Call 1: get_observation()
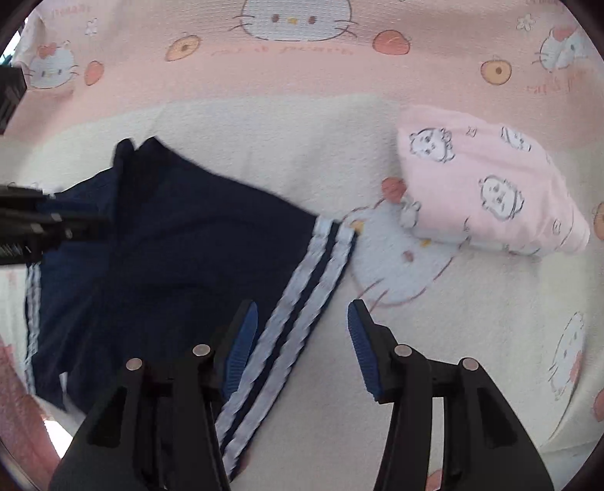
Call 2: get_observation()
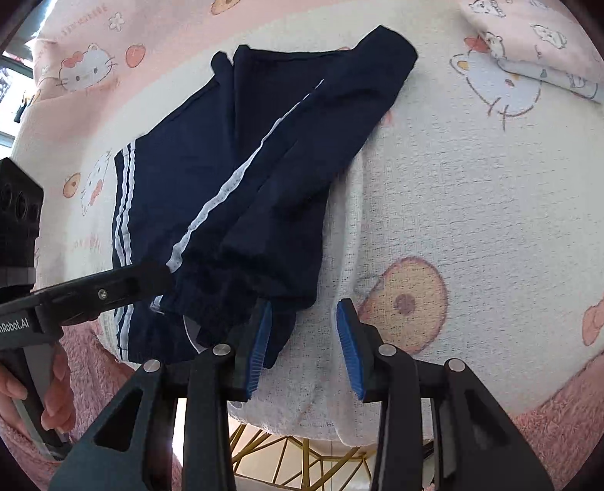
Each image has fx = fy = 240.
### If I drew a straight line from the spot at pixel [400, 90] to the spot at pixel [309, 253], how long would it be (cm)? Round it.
Around 15 cm

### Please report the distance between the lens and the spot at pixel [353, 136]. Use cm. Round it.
Around 15 cm

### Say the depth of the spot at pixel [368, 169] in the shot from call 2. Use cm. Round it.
Around 14 cm

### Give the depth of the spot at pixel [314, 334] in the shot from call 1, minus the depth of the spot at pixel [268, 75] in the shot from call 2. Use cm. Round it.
-4 cm

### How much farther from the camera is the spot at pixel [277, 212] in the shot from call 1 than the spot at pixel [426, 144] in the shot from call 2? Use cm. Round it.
4 cm

